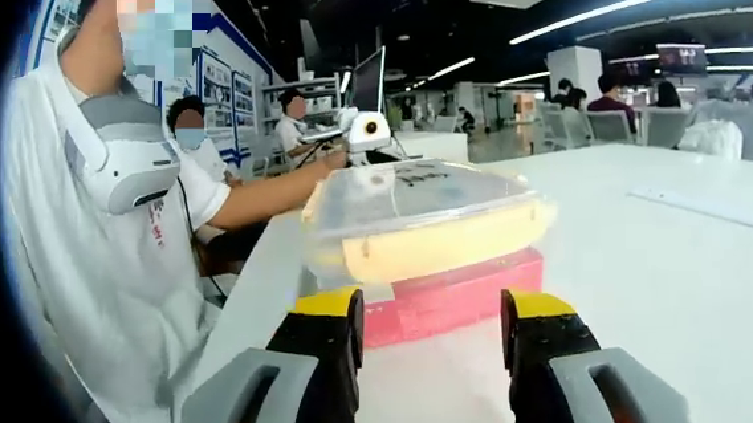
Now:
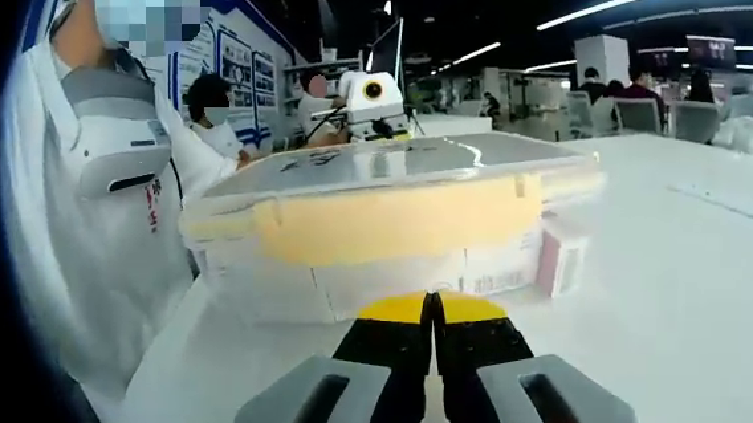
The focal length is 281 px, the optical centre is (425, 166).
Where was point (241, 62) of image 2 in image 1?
[222, 82]
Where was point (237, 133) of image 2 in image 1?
[221, 153]
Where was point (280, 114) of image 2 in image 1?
[259, 134]
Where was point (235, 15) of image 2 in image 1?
[216, 34]
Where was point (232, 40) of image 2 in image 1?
[213, 60]
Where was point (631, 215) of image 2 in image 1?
[588, 218]
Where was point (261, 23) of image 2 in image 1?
[241, 42]
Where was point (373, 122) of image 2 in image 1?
[367, 152]
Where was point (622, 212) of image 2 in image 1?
[580, 216]
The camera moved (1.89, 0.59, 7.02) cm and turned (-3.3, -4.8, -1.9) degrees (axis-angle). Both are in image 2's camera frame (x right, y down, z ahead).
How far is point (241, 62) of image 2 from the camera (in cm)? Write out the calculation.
Match in image 1: (222, 82)
Lens distortion: too large to triangulate
Depth by eye: about 261.9 cm
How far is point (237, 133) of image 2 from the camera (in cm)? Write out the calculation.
Match in image 1: (221, 153)
Lens distortion: too large to triangulate
Depth by eye: about 256.3 cm
